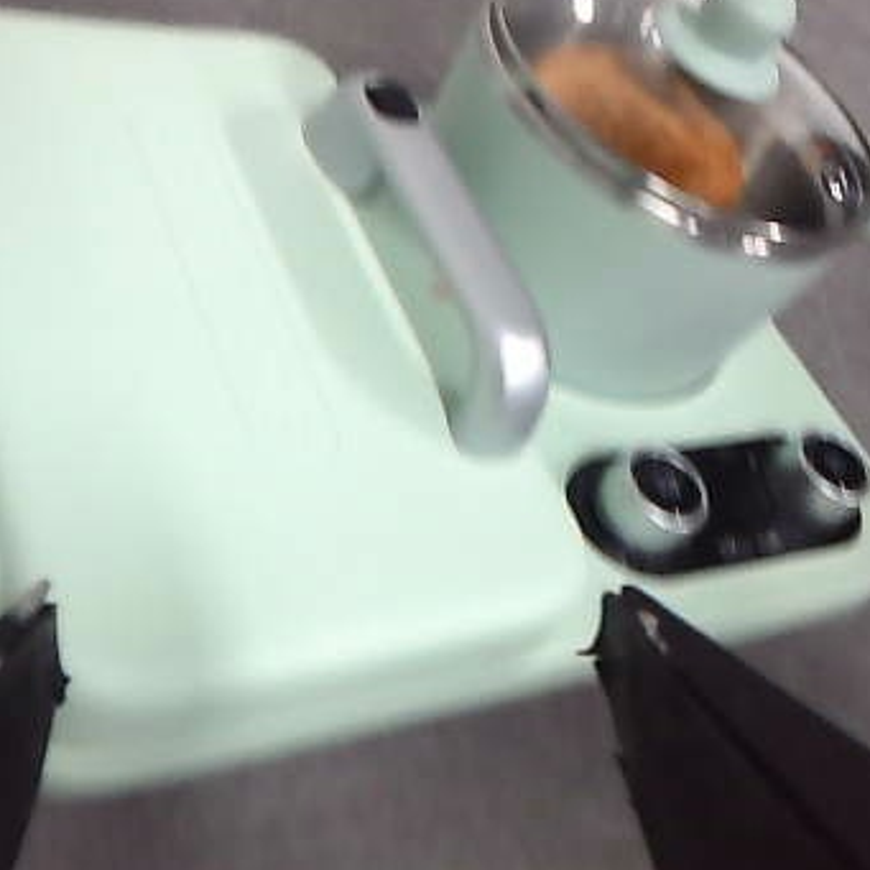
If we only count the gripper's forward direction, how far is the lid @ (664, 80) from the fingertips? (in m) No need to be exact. Roughly 0.31 m ahead of the tips.
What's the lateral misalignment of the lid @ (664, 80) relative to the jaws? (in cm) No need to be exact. For the lid @ (664, 80): 11 cm right.
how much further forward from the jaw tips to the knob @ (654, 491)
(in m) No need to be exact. 0.24 m in the pointing direction.
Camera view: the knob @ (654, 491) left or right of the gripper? Right.
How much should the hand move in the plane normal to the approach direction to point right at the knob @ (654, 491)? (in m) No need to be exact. Go 0.10 m right and 0.11 m down.
